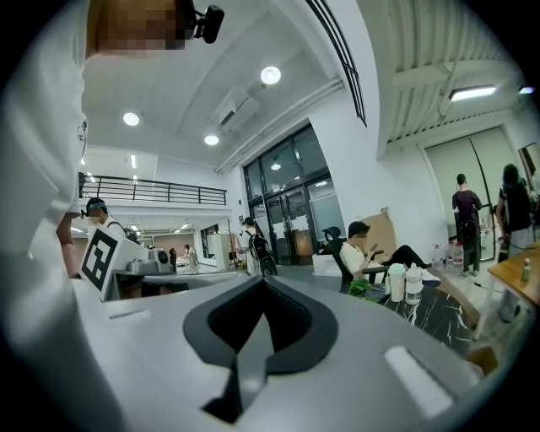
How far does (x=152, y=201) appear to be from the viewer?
3629mm

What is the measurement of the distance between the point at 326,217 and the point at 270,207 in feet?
7.013

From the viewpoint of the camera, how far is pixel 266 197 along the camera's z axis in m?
4.879

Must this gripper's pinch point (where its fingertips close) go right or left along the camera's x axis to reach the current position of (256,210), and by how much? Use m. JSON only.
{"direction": "left", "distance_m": 0.479}

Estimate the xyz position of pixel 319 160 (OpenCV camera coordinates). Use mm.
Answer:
(1581, -1665, 3609)

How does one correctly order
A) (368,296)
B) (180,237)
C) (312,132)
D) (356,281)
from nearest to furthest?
(368,296), (356,281), (312,132), (180,237)

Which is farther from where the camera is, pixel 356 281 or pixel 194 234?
pixel 194 234

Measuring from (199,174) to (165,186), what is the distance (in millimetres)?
1701

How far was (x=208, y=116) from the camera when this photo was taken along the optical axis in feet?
12.600

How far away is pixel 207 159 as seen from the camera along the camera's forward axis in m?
5.784

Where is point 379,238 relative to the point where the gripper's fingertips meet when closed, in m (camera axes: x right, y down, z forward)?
(2.468, 0.479, 2.161)

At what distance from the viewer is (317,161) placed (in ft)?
11.942

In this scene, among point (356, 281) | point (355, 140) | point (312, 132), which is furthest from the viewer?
point (312, 132)

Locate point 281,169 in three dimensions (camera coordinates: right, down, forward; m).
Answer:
(0.490, -1.698, 4.590)

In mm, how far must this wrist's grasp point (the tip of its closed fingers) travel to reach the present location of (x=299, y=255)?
4252

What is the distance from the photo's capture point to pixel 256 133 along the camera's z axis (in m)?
4.184

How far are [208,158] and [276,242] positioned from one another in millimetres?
5241

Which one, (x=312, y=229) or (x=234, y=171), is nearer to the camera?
(x=312, y=229)

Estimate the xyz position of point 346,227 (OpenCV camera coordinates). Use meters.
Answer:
(1.923, 0.320, 2.835)

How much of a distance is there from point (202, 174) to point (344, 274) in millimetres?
6484

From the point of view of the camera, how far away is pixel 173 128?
3.786m

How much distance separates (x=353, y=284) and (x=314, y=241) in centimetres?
311.9

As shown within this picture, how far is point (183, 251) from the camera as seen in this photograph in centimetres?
732.2

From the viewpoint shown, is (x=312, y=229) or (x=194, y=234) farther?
(x=194, y=234)

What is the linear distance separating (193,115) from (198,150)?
1897 mm

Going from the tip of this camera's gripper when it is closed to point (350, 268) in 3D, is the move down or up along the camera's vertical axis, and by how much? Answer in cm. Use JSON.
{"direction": "down", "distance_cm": 49.9}

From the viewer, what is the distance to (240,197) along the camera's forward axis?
18.438 feet
